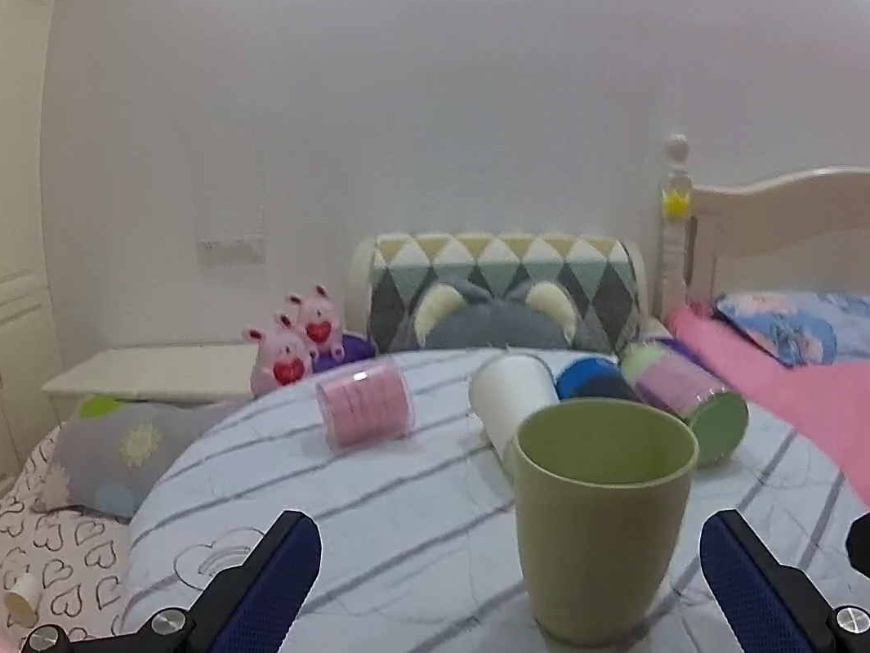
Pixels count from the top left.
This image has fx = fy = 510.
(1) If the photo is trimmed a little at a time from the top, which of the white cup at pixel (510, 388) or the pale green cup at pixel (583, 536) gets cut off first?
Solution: The white cup
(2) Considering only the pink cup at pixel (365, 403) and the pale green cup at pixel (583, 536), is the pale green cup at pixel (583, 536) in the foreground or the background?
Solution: The foreground
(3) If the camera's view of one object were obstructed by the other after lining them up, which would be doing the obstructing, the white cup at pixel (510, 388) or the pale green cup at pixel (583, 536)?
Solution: The pale green cup
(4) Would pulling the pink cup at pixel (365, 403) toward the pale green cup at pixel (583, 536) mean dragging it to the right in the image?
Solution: Yes
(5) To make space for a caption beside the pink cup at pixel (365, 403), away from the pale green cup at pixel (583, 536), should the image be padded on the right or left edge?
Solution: Left
